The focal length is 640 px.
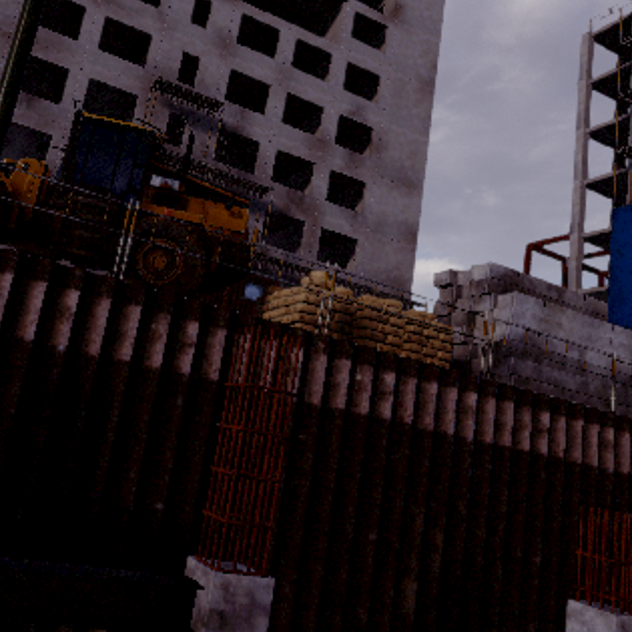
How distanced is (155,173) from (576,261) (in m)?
39.1

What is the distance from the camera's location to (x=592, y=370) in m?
16.4

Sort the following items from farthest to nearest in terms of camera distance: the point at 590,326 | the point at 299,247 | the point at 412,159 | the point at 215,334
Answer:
the point at 412,159, the point at 299,247, the point at 590,326, the point at 215,334

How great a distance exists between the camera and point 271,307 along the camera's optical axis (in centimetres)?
1391

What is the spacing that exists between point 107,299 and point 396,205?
36.3m

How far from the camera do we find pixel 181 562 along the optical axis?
9.84m

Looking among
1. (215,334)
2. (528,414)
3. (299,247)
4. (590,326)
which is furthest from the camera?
(299,247)

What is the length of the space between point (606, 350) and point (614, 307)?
2706cm

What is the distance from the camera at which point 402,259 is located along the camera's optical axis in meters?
43.9

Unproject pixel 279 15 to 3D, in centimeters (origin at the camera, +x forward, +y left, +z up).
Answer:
(4585, 281, 2215)

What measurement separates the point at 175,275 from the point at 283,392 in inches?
273

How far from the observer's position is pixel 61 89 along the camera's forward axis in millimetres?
35997

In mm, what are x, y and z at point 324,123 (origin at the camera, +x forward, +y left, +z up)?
(41625, -306, 12670)

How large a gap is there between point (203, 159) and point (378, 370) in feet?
90.6

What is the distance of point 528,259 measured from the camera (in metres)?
50.7

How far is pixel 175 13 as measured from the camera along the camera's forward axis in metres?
36.6

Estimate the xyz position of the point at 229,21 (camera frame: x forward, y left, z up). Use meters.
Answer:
(38.57, 5.48, 18.47)

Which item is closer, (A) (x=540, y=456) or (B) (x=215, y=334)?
(B) (x=215, y=334)

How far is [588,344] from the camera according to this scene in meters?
16.4

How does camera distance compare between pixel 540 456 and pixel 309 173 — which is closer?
pixel 540 456

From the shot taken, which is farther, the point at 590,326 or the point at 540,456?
the point at 590,326

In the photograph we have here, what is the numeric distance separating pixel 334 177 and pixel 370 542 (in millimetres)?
34912

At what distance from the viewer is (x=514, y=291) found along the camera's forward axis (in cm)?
1538
